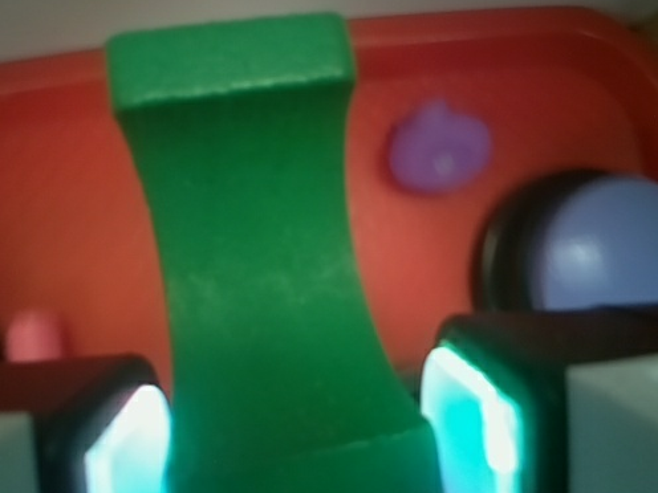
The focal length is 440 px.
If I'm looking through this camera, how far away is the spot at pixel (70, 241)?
Around 152 mm
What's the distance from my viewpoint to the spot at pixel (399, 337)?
Around 164 mm
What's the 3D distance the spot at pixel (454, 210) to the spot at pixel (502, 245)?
Around 22 mm
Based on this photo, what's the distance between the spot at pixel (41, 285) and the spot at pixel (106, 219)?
Around 34 mm
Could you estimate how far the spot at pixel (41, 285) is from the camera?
Around 149 mm
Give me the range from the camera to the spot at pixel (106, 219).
Around 154 mm
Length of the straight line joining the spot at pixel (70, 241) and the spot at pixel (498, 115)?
Around 168 mm
